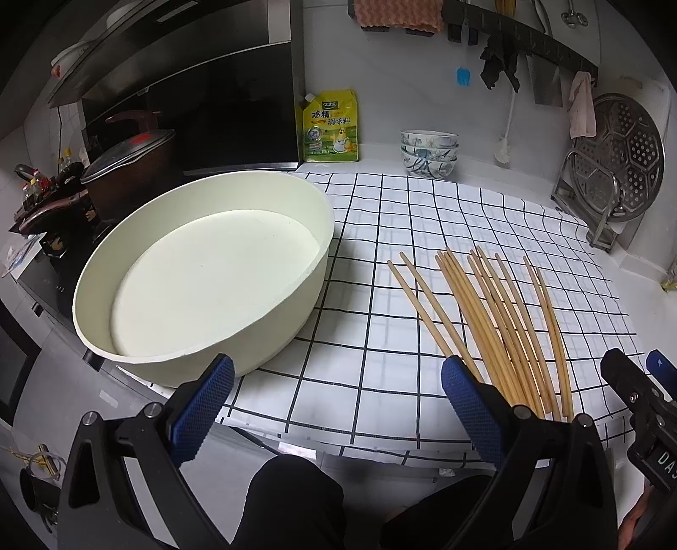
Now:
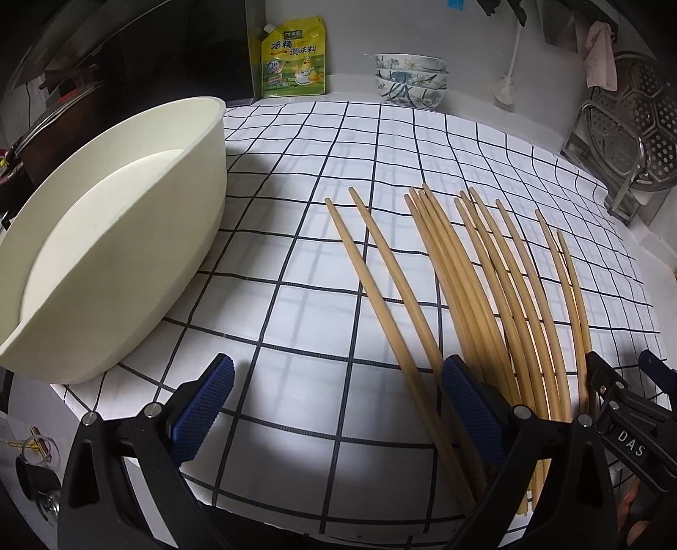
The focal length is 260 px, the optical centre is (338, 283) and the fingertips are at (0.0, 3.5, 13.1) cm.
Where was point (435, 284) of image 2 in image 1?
[459, 312]
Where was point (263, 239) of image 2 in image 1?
[351, 287]
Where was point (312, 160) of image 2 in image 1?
[368, 229]
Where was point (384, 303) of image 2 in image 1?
[433, 324]
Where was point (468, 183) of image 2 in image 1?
[475, 242]
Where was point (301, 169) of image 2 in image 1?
[363, 237]
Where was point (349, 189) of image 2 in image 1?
[399, 253]
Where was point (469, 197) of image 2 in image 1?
[476, 253]
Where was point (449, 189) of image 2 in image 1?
[463, 249]
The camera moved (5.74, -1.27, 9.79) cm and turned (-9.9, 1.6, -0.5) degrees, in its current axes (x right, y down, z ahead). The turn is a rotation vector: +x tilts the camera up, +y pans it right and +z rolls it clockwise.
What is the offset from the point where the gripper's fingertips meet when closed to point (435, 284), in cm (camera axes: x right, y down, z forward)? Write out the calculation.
Match in image 1: (459, 312)
Lens distortion: too large to triangulate
Estimated depth: about 15.0 cm
Right of the camera: about 5.9 cm
Down from the camera: about 0.1 cm
From the fingertips = (right, down, depth) - fingertips = (5.9, 0.1, 15.0) - (0.0, 3.5, 13.1) = (5.9, -3.4, 1.9) cm
Between the fingers? no
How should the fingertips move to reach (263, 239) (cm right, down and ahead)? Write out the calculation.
Match in image 1: (351, 287)
Lens distortion: small
Corrected for the turn = (351, 287) rotated by (9.9, -1.6, 0.5) degrees = (344, 242)
Parallax in x = 344 - 263 = 81 px
Pixels from centre = 344 - 338 = 6 px
Depth = (focal length * move right - pixels from centre * move ahead) / parallax = (260 * 5.74 - 6 * 9.79) / 81 = (1492.4 - 58.74) / 81 = 1433.66 / 81 = 17.7 cm
Right of the camera: about -5.3 cm
Down from the camera: about -3.1 cm
From the fingertips = (right, down, depth) - fingertips = (-5.3, -3.1, 17.7) - (0.0, 3.5, 13.1) = (-5.3, -6.6, 4.6) cm
Between the fingers? no
